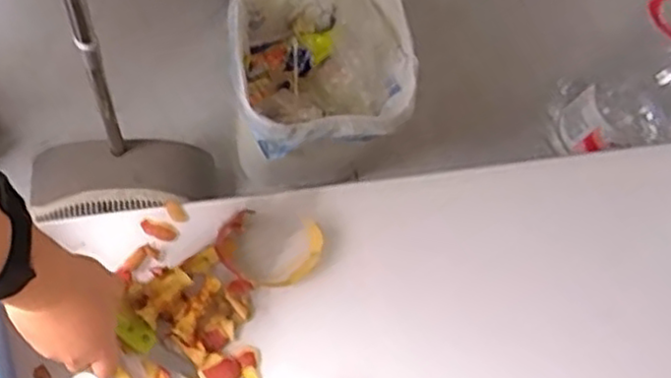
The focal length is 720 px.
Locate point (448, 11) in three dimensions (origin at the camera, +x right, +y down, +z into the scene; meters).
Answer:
(0.171, -0.287, 1.287)

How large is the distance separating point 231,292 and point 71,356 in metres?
0.168

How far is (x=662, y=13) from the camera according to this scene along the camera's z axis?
0.931 metres

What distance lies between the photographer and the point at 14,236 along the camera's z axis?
0.431m

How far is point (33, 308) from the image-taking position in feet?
1.643

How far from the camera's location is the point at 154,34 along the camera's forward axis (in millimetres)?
1143

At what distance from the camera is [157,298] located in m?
0.610

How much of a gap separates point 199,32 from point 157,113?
16.2cm

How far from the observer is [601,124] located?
1018mm

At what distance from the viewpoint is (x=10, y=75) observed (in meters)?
1.150

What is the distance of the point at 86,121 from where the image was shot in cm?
115.5

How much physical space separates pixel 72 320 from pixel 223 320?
0.512ft

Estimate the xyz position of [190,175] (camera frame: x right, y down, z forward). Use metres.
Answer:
(-0.205, -0.018, 0.990)

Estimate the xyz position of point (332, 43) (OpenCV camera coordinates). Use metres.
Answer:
(-0.013, -0.187, 0.992)

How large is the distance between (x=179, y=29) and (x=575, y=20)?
627mm

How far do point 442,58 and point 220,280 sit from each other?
2.445 ft

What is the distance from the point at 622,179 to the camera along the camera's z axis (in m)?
0.758

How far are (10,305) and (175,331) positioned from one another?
15.7cm
